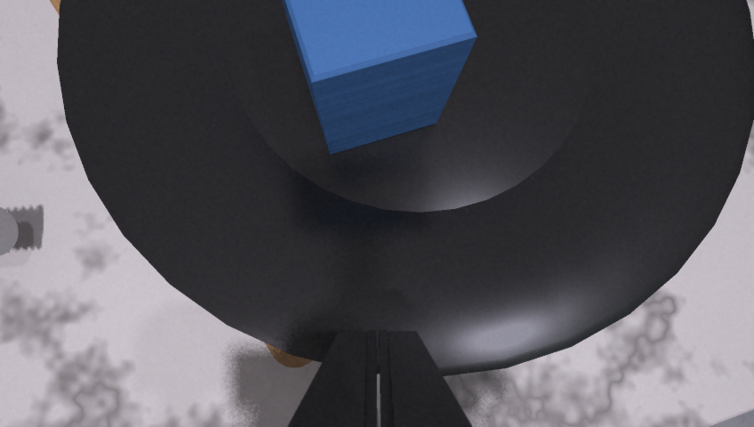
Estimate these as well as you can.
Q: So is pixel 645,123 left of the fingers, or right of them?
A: Right.
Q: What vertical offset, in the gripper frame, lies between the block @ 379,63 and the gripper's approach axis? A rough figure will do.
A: Up: 6 cm.
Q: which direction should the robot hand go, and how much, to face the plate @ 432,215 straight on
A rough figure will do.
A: Right: 2 cm, up: 1 cm.
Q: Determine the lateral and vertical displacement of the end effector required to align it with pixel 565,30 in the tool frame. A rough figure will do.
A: Right: 8 cm, up: 8 cm.
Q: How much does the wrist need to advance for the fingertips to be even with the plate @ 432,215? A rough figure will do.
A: 6 cm.
